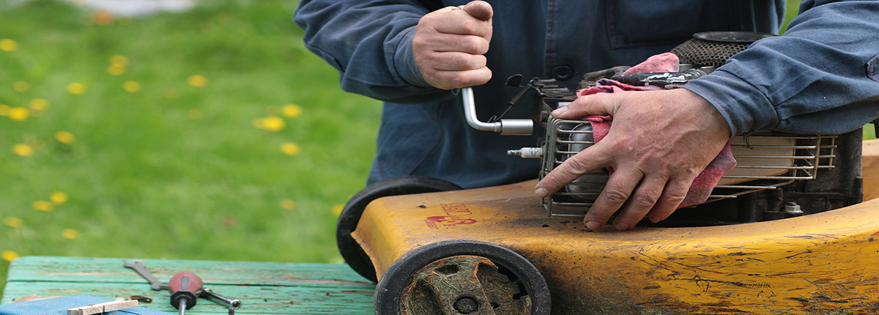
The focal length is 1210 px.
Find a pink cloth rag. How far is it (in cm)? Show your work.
Pixel: (605, 125)
Edges: (608, 79), (716, 184)
Size in pixels = √((716 - 608)² + (184 - 79)²) = 151 px
Physical size ≈ 12.6 cm
Depth = focal length · physical size / size in pixels = 1210 · 12.6 / 151 = 101.0 cm
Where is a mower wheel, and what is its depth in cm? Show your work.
Pixel: (361, 204)
Edges: (339, 250), (426, 176)
Size in pixels = √((426 - 339)² + (250 - 176)²) = 114 px
Physical size ≈ 12.2 cm
Depth = focal length · physical size / size in pixels = 1210 · 12.2 / 114 = 129.5 cm
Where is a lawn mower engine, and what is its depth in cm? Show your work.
Pixel: (757, 154)
Edges: (465, 99), (858, 176)
Size in pixels = √((858 - 465)² + (176 - 99)²) = 400 px
Physical size ≈ 36.2 cm
Depth = focal length · physical size / size in pixels = 1210 · 36.2 / 400 = 109.5 cm
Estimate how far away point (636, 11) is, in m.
1.214
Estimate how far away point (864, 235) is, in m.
0.992
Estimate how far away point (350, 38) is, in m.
1.263
